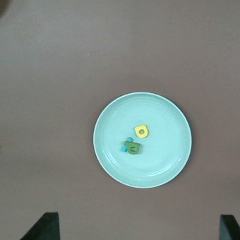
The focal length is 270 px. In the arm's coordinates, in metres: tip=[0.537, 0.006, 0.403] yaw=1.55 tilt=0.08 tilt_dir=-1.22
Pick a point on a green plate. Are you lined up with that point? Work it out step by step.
Green plate: at (109, 162)
Spot straight below the gripper: (167, 121)
Offset right in the picture ~ -0.122 m
Offset up in the picture ~ -0.086 m
Picture right, in the arm's axes = (cos(yaw), sin(yaw)) = (cos(1.55), sin(1.55)) = (0.021, 1.000)
Picture up, in the arm's axes = (-sin(yaw), cos(yaw)) = (-1.000, 0.021)
Move = offset right * picture right + offset up * picture up = -0.122 * (0.021, 1.000) + (-0.086) * (-1.000, 0.021) = (0.083, -0.124) m
Target = tip + move = (0.537, 0.006) + (0.083, -0.124) = (0.620, -0.118) m
Distance to move = sqrt(0.083**2 + (-0.124)**2) = 0.149 m
Lined up (within 0.02 m)? 0.149 >= 0.02, so no
